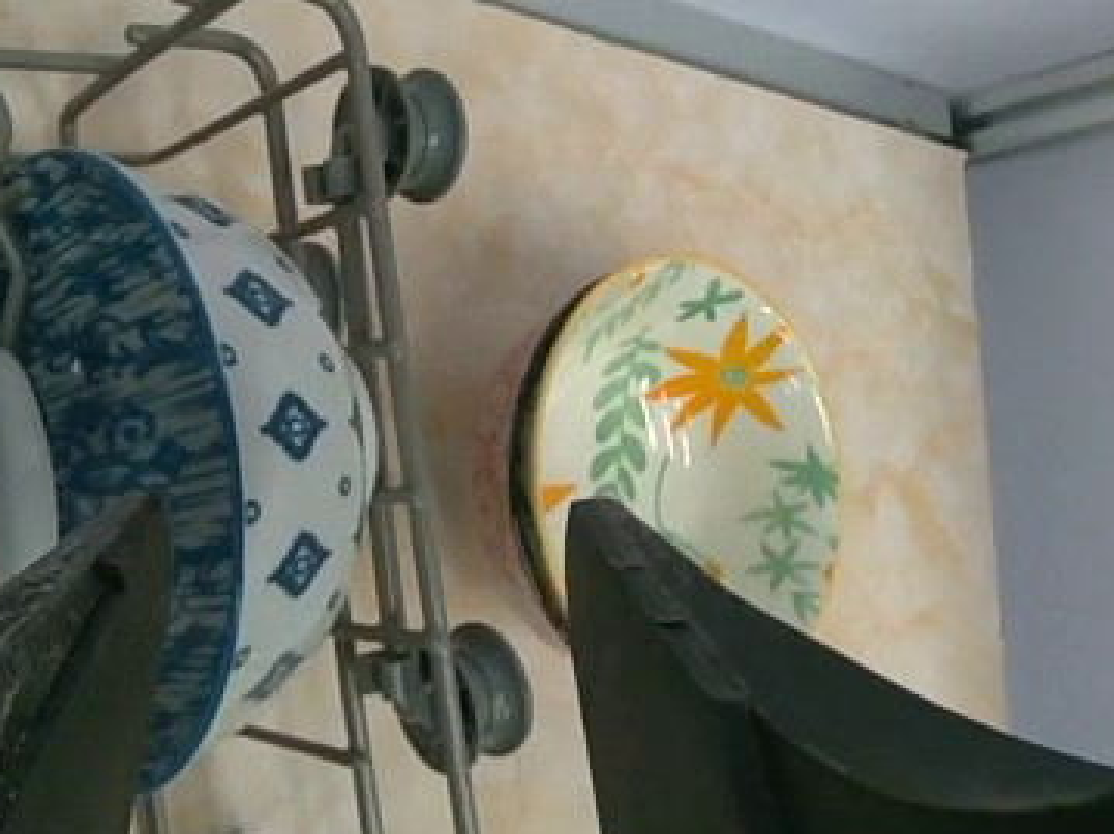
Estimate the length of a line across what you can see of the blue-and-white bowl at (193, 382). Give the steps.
Physical size ≈ 8.8 cm
Opposite edges: (125, 170), (283, 679)
Size in pixels = √((283 - 125)² + (679 - 170)²) = 533 px
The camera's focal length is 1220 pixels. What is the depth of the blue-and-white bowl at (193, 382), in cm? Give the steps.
Depth = focal length × physical size / size in pixels = 1220 × 8.8 / 533 = 20.1 cm
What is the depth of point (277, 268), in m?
0.208
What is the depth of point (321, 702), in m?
0.323
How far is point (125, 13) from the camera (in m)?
0.317
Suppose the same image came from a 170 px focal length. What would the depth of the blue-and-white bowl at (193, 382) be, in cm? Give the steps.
Depth = focal length × physical size / size in pixels = 170 × 8.8 / 533 = 2.8 cm
